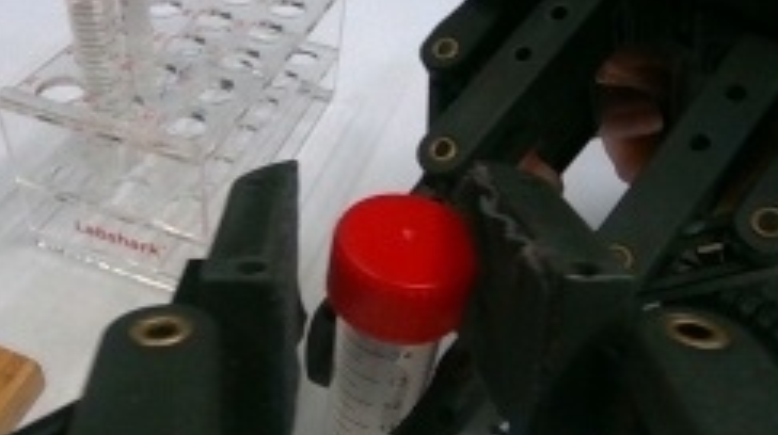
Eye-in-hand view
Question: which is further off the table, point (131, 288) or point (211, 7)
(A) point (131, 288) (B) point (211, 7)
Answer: (B) point (211, 7)

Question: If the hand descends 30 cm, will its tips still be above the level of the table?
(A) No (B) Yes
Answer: (A) No

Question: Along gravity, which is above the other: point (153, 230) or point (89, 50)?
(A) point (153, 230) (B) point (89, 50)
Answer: (B) point (89, 50)

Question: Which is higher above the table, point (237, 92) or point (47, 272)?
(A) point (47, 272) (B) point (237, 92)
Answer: (B) point (237, 92)

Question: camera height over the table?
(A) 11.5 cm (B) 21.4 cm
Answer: (B) 21.4 cm

